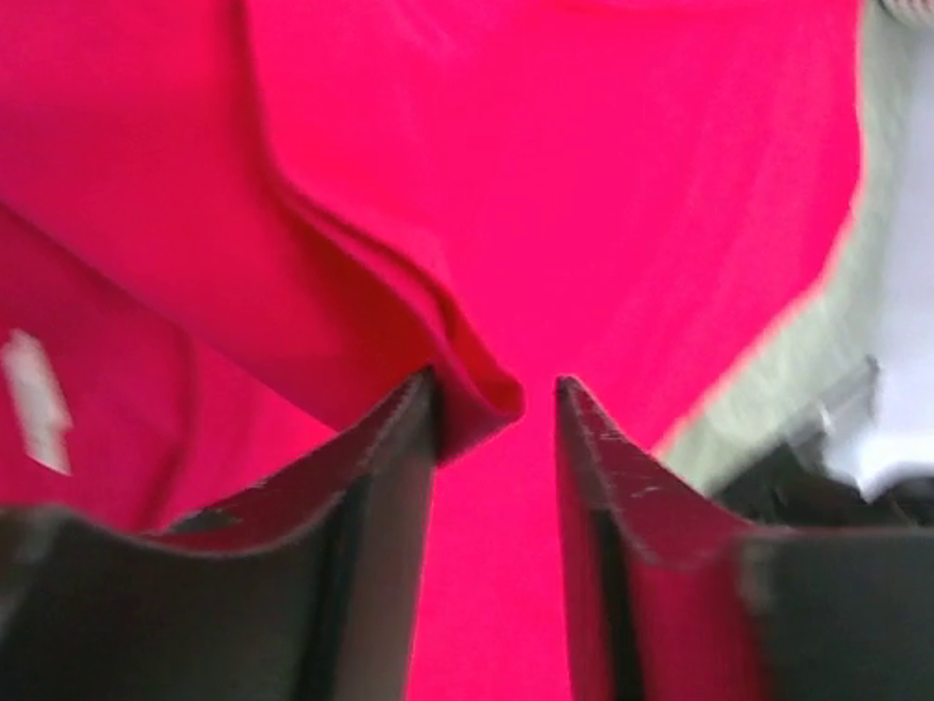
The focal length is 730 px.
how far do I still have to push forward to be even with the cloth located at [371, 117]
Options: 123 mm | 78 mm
123 mm
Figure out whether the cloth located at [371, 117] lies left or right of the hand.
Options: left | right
left
